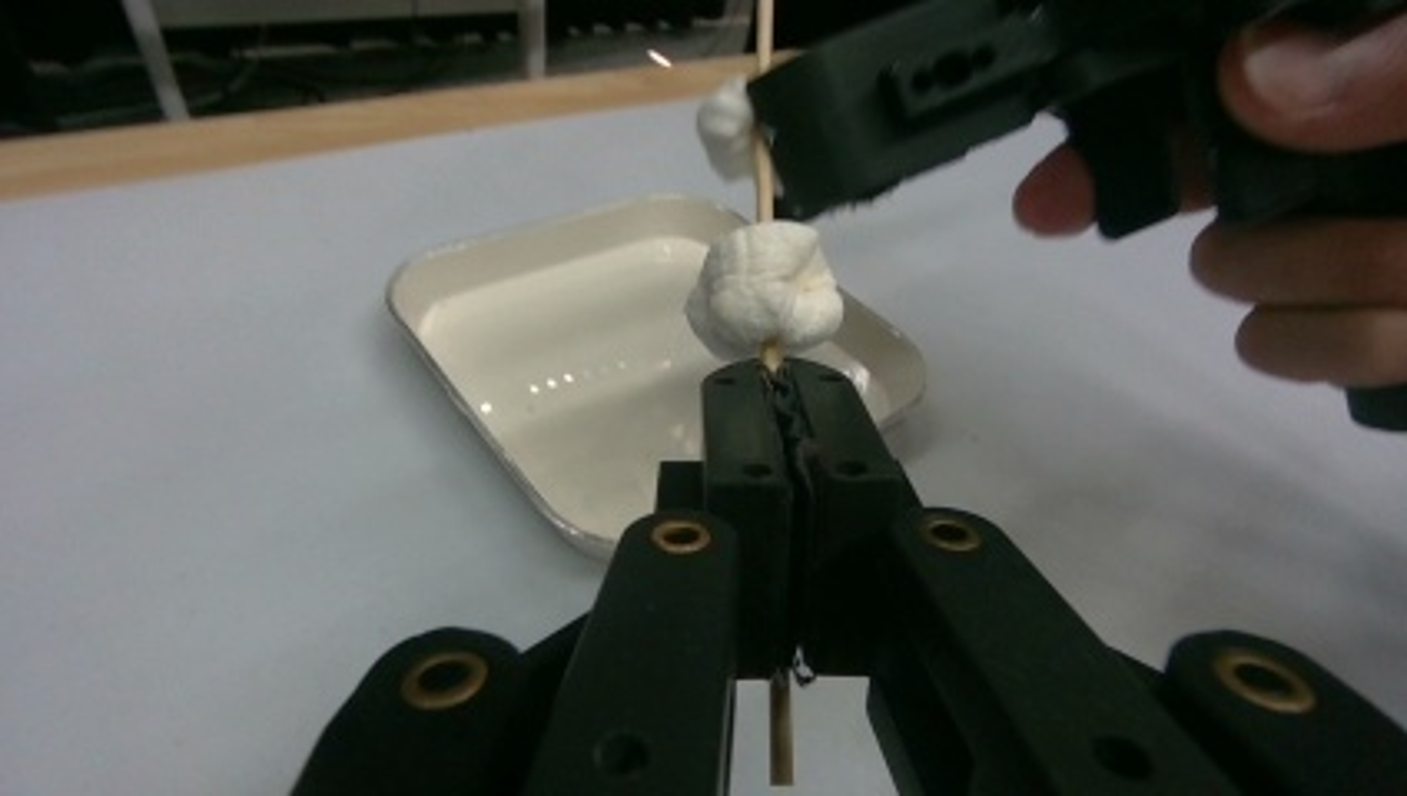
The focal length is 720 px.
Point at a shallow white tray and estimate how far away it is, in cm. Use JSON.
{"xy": [539, 306], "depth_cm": 27.3}
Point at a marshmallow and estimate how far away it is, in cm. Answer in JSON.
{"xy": [764, 300], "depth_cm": 11.8}
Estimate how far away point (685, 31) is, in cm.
226.6
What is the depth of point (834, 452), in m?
0.082
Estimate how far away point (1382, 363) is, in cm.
12.7
